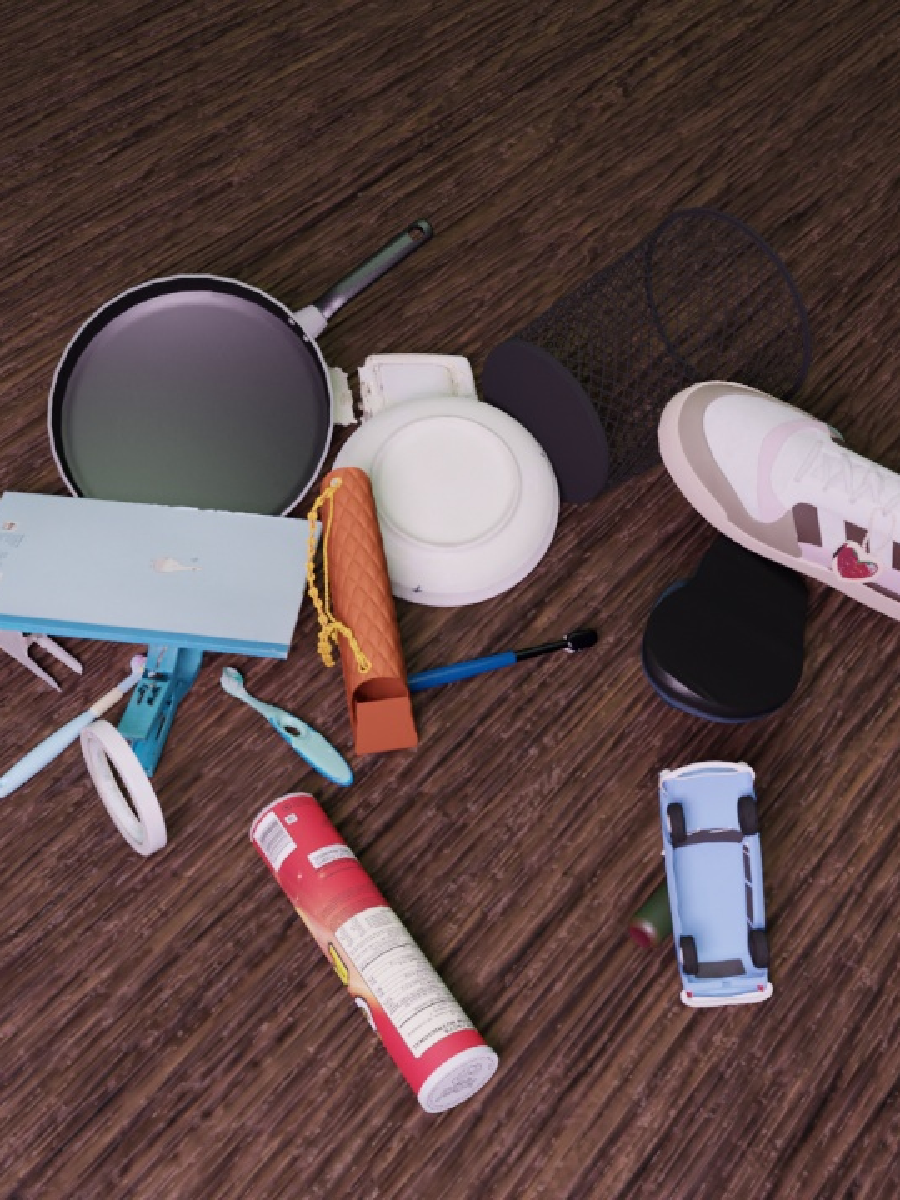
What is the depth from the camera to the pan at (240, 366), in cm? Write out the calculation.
Opposite edges: (66, 487), (429, 223)
Actual size parallel to the image plane ≈ 35.8 cm
Apparent size = sqrt((429 - 66)^2 + (487 - 223)^2) = 449 px
Focal length ≈ 1530 px
Distance = focal length * actual size / apparent size = 1530 * 35.8 / 449 = 122.0 cm
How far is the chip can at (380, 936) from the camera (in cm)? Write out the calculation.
Opposite edges: (277, 797), (469, 1097)
Actual size parallel to the image plane ≈ 21.8 cm
Apparent size = sqrt((469 - 277)^2 + (1097 - 797)^2) = 356 px
Distance = focal length * actual size / apparent size = 1530 * 21.8 / 356 = 93.7 cm
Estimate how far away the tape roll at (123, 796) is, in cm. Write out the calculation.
Opposite edges: (88, 724), (159, 849)
Actual size parallel to the image plane ≈ 9.3 cm
Apparent size = sqrt((159 - 88)^2 + (849 - 724)^2) = 144 px
Distance = focal length * actual size / apparent size = 1530 * 9.3 / 144 = 98.8 cm
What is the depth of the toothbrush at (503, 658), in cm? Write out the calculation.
Opposite edges: (407, 684), (598, 635)
Actual size parallel to the image plane ≈ 14.5 cm
Apparent size = sqrt((598 - 407)^2 + (684 - 635)^2) = 197 px
Distance = focal length * actual size / apparent size = 1530 * 14.5 / 197 = 112.6 cm
